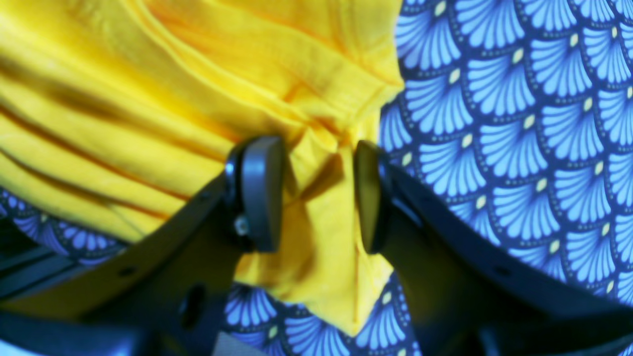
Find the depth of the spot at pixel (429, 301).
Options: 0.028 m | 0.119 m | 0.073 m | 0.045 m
0.073 m

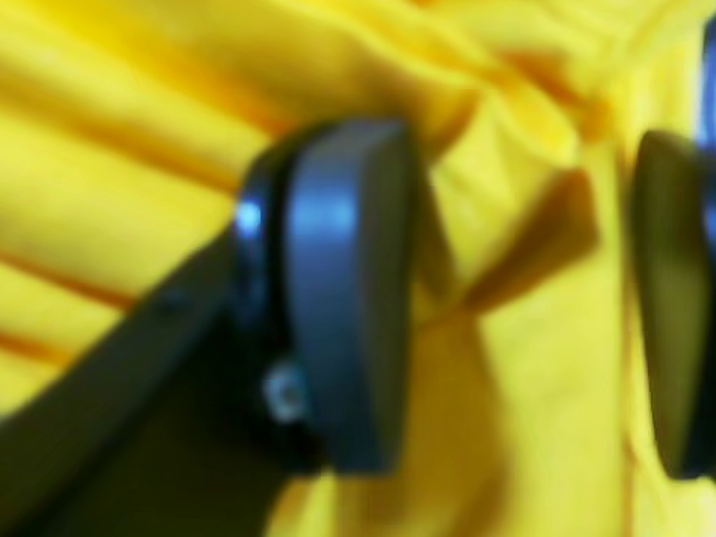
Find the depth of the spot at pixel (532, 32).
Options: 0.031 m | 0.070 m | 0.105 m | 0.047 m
0.105 m

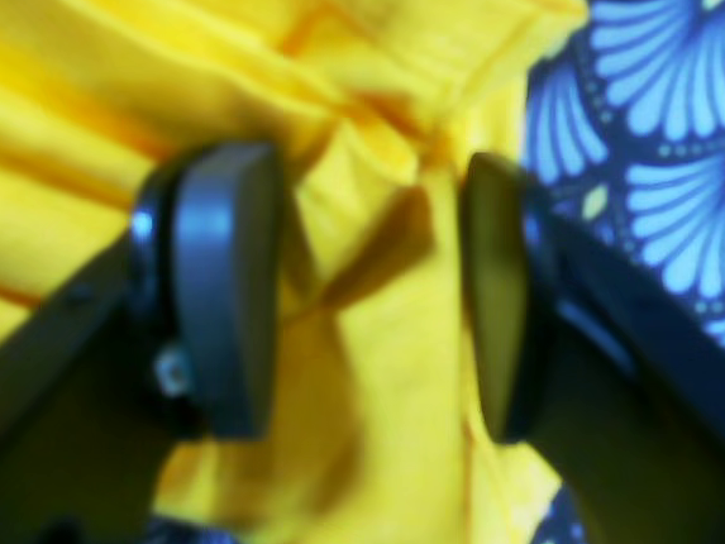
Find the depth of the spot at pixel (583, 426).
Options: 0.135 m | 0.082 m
0.082 m

